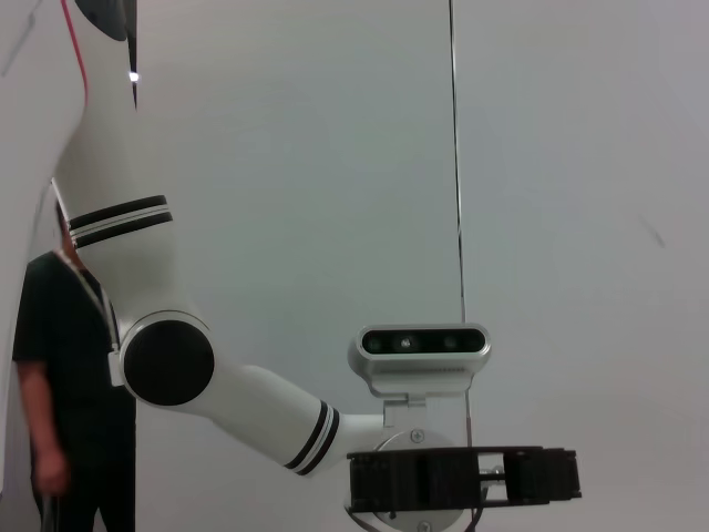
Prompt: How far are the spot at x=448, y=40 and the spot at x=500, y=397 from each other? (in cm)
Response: 45.3 cm

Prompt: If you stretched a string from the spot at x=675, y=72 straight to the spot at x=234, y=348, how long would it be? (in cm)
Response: 64.2 cm

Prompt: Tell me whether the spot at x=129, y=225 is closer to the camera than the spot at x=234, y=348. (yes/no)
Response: Yes

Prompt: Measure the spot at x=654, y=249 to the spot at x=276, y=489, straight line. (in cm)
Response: 53.5 cm

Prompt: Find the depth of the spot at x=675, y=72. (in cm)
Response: 84.1 cm

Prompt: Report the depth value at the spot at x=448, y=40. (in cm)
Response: 86.2 cm

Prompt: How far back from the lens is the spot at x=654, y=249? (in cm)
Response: 82.4 cm

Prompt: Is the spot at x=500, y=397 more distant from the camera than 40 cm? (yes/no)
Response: Yes

